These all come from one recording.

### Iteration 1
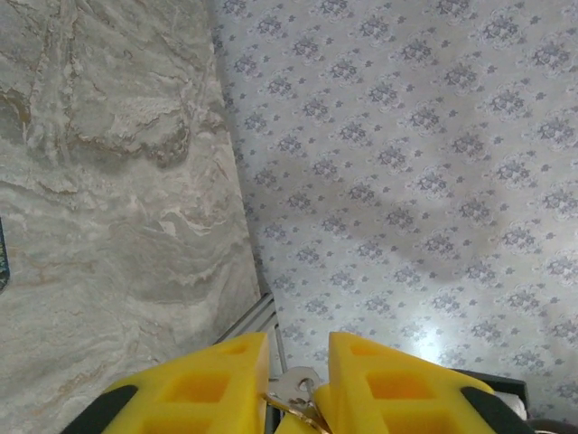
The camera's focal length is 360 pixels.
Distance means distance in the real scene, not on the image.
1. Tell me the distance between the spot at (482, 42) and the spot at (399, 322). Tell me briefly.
About 0.529m apart.

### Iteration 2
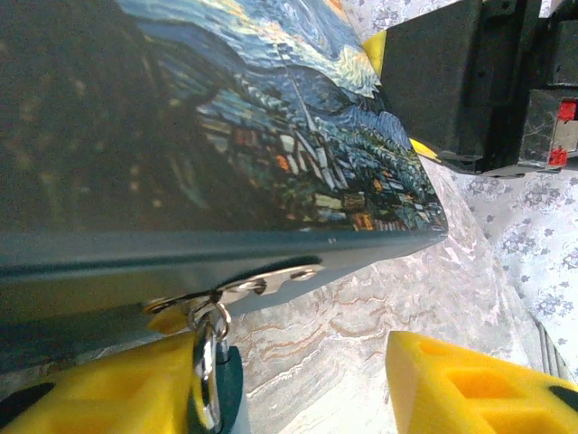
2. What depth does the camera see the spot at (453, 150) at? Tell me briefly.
Roughly 0.141m from the viewpoint.
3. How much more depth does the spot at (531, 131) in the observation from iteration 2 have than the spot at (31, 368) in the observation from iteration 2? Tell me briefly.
0.029m.
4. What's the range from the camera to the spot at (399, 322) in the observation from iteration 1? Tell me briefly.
0.715m, roughly.
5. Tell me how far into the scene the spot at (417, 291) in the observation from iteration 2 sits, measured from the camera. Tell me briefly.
Approximately 0.269m.
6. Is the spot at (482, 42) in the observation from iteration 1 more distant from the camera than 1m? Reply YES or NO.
NO
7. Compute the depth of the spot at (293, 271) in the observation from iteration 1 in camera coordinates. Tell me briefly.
It's 0.770m away.
